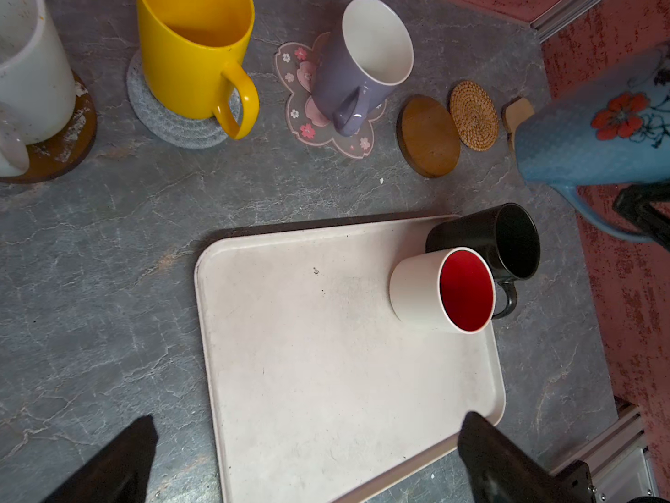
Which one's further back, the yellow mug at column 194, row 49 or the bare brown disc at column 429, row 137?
The bare brown disc.
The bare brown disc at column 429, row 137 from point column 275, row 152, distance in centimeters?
About 22.9 cm.
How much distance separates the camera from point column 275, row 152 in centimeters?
About 34.1 cm.
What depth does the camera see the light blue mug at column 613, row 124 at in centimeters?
About 21.8 cm.
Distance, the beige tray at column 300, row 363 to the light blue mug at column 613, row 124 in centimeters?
About 30.2 cm.
